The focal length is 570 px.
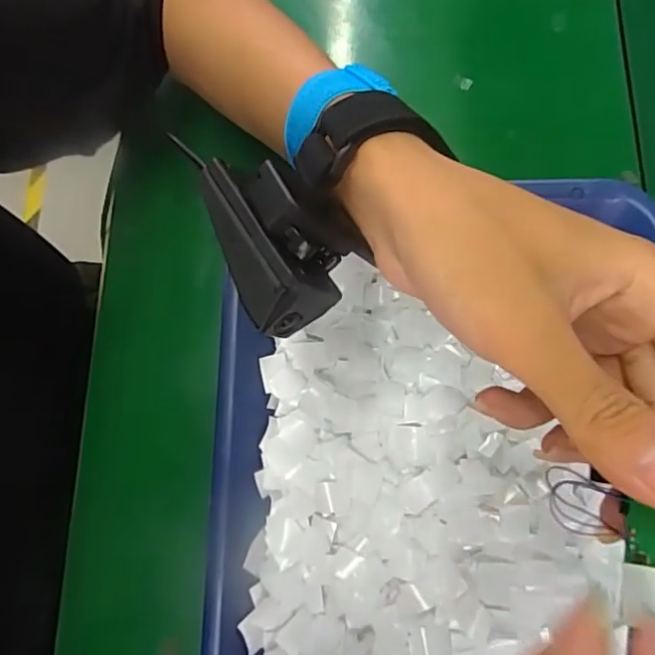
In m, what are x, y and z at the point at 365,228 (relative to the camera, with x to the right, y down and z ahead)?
(0.015, -0.037, 0.210)

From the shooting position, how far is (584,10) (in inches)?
14.49

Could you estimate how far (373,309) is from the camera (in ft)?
1.116

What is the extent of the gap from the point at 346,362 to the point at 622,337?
176 mm

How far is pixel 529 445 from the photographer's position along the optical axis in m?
0.311

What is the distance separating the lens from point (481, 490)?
30.4 cm

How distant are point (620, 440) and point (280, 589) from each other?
0.714 ft

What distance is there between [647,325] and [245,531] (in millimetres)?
227

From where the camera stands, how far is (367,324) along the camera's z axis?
0.336m

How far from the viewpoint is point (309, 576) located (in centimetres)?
30.7

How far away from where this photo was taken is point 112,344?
0.367m

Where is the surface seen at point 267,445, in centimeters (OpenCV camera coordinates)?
(-3.0, 6.4, 32.0)

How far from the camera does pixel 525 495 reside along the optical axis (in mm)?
302

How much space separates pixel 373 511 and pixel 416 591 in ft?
0.145

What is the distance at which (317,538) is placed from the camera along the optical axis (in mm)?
310

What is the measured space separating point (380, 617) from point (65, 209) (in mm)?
391

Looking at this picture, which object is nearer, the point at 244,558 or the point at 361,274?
the point at 244,558

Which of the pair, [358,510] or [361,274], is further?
[361,274]

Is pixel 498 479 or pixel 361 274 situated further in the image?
pixel 361 274

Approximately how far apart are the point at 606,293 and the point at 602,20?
0.304m

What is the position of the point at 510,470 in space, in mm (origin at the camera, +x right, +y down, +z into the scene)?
(101, 78, 310)
